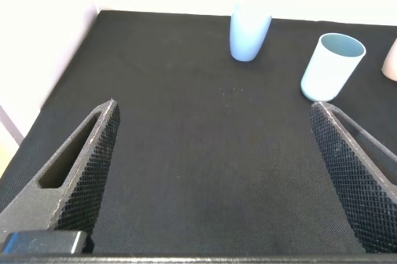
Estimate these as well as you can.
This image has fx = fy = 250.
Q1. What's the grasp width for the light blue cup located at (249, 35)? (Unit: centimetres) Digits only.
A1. 6.7

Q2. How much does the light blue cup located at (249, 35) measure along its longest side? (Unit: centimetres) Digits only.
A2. 10.7

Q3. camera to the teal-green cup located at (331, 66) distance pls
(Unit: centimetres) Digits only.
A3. 38.9

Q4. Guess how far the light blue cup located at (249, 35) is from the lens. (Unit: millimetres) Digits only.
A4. 476

